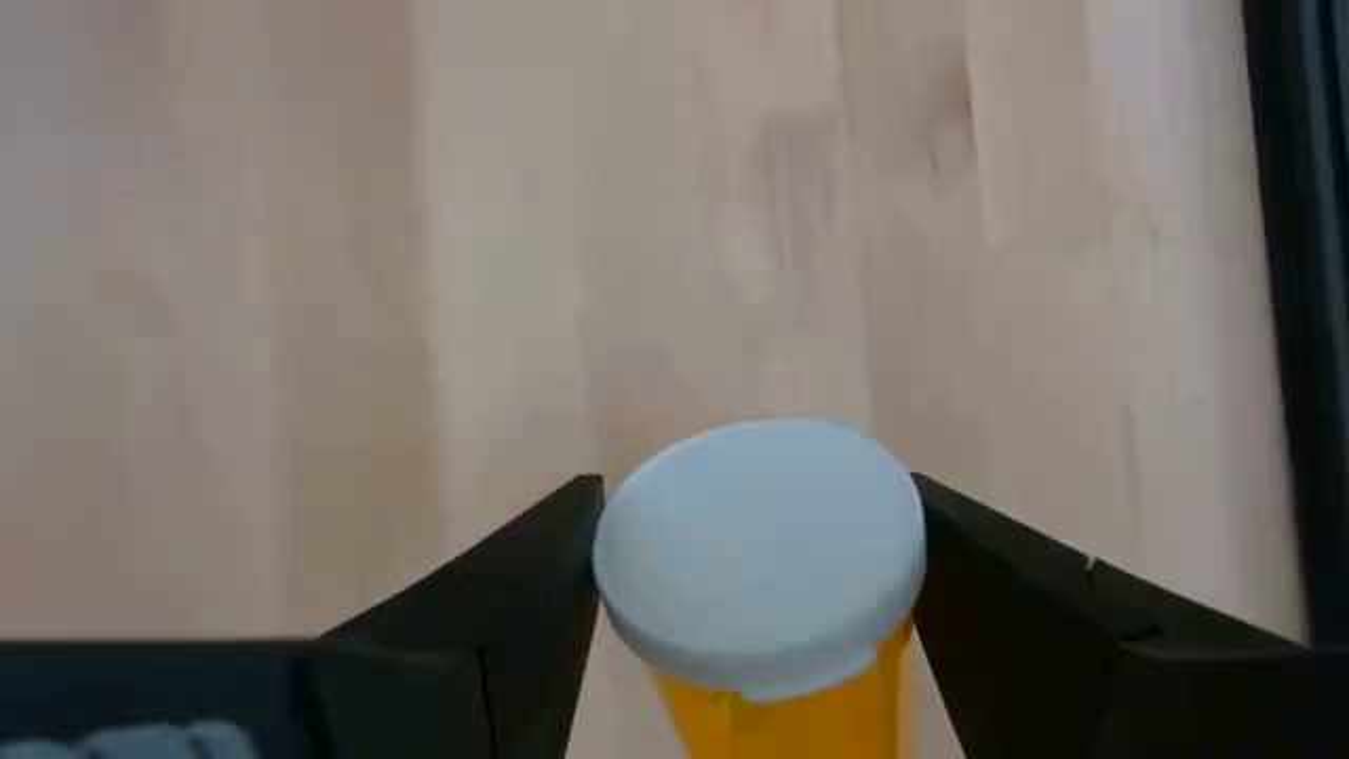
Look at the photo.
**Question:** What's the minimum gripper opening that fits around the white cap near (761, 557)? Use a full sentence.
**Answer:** To grasp the white cap near (761, 557), the gripper must open about 4.1cm.

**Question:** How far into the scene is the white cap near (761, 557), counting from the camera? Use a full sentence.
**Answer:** In camera coordinates, the white cap near (761, 557) has a depth of 8.2cm.

